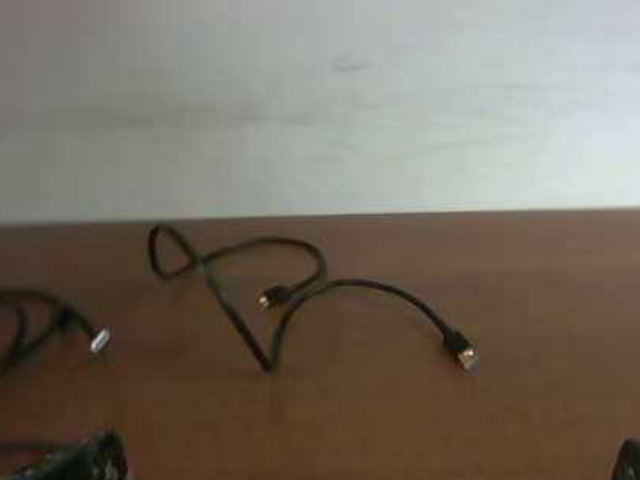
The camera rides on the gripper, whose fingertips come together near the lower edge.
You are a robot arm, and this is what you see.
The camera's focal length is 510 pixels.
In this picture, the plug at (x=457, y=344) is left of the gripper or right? Right
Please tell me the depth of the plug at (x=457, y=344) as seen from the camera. 15.1in
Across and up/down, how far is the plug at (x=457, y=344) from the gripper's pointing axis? 2.3in right / 5.5in down
